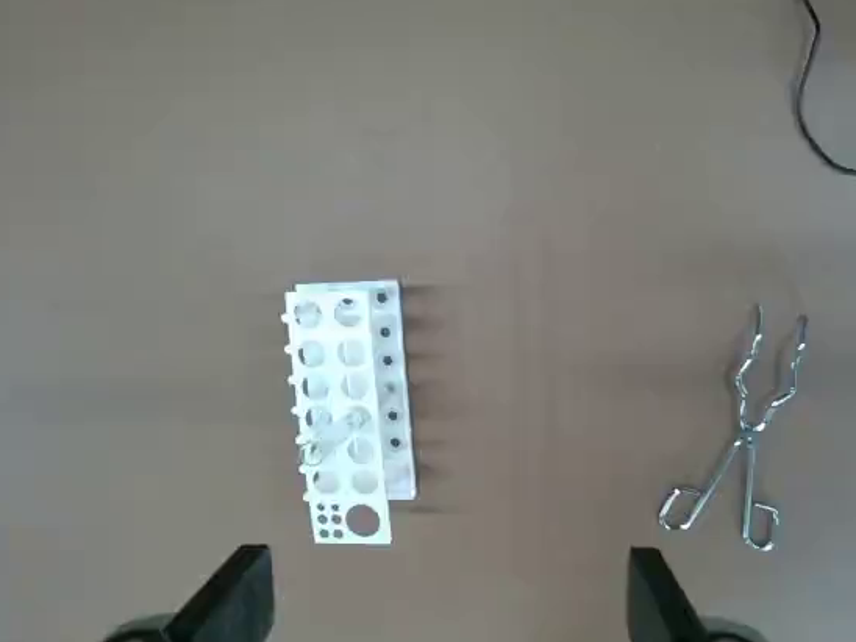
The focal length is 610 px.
> The white test tube rack located at 347,410 length? Answer in millimetres. No need to be exact.
228
> How far is the white test tube rack located at 347,410 from where the picture was taken? Answer in millimetres. No need to be exact.
503
